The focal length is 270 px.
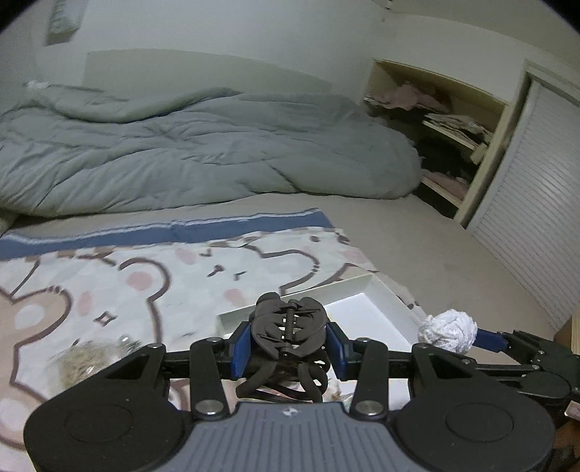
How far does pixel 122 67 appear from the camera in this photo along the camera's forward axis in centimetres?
67.5

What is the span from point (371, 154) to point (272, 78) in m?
0.567

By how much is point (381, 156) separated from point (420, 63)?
600 millimetres

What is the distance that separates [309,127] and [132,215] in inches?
29.80

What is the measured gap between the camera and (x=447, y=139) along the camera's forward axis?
1135 mm

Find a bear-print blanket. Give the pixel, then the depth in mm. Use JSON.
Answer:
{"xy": [127, 283], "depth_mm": 393}

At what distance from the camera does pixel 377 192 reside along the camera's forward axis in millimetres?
980

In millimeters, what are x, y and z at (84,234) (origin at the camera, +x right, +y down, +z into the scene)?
(-447, -69, 463)

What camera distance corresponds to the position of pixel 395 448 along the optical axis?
0.045m

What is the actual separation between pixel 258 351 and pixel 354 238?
0.625m

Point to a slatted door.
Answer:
[536, 203]

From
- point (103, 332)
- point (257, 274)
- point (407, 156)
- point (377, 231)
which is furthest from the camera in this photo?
point (407, 156)

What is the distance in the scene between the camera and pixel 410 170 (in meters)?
1.042

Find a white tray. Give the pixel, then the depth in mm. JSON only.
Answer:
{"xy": [366, 309], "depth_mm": 504}

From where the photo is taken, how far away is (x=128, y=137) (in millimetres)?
628

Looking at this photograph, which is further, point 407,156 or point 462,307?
point 407,156

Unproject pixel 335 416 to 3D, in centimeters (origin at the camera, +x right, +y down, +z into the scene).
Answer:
(1.1, 3.7, 5.8)

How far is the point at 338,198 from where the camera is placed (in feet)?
2.947

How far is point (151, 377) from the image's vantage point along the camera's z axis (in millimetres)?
72

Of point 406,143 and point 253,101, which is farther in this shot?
point 406,143

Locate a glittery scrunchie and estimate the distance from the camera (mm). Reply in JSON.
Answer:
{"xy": [86, 363], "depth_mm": 250}
